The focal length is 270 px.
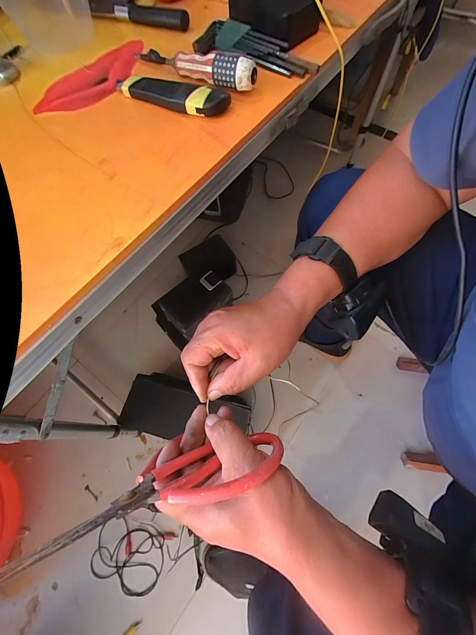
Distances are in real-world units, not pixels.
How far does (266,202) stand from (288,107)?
554 mm

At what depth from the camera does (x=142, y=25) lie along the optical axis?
0.411m

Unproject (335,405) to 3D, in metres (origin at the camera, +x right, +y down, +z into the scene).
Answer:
(0.254, 0.231, 0.701)

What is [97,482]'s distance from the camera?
0.649 meters

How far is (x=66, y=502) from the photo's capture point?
62.8cm

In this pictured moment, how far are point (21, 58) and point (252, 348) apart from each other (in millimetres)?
532

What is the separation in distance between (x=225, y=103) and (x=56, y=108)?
0.735 ft

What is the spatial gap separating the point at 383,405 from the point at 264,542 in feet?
2.042

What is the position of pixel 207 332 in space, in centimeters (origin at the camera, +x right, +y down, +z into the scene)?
(-2.7, 1.3, 23.7)

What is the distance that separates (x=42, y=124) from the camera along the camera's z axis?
33.6 cm

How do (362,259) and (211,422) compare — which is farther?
(362,259)

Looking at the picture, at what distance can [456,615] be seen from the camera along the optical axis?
16.3 cm

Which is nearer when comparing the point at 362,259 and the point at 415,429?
the point at 362,259

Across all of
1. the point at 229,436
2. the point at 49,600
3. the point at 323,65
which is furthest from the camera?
the point at 49,600

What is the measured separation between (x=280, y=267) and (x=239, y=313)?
0.791 m

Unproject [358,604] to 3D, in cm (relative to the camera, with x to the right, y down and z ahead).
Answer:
(7.5, 17.8, 16.6)

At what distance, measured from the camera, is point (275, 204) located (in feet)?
2.976

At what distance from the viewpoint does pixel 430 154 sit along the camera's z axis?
23.7cm

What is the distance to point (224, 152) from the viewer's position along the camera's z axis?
0.306 m

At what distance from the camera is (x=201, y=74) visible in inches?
13.41

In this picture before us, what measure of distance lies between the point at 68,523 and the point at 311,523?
686mm

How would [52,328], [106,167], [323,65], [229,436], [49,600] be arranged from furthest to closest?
[49,600]
[323,65]
[106,167]
[52,328]
[229,436]

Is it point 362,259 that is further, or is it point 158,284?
point 158,284
